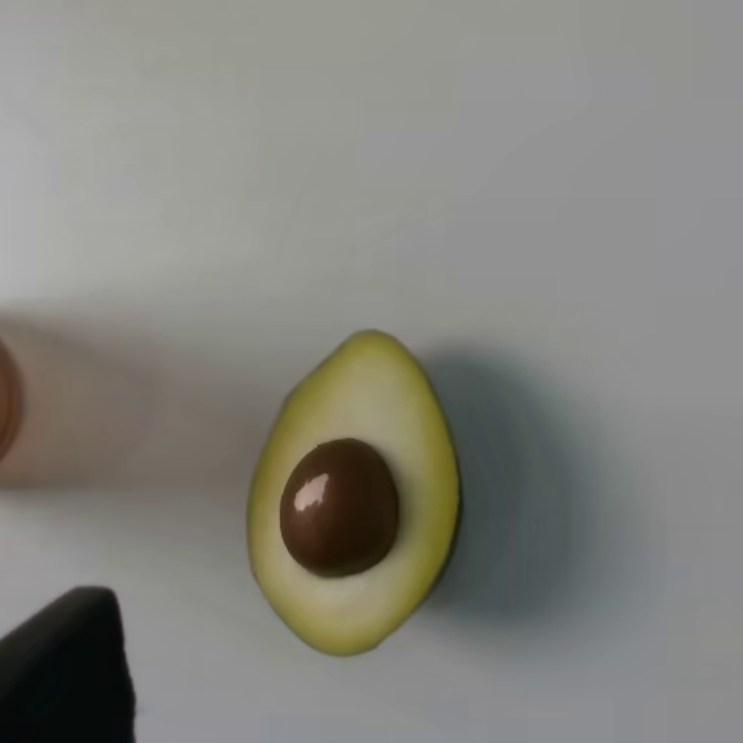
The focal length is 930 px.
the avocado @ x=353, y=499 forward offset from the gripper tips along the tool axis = 130 millimetres.
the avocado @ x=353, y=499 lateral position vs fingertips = Left: 33 millimetres.
